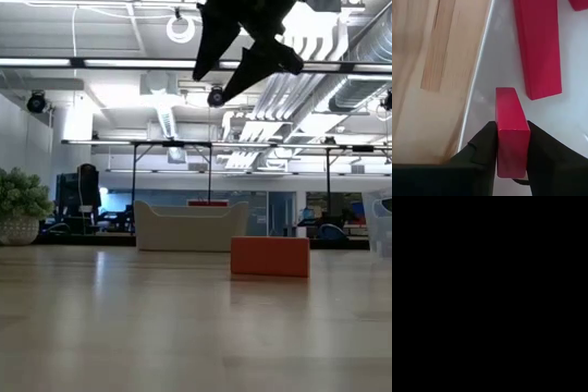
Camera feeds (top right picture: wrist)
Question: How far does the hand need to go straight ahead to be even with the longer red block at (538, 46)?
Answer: 5.1 cm.

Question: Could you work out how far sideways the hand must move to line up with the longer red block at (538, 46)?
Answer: 2.5 cm to the right.

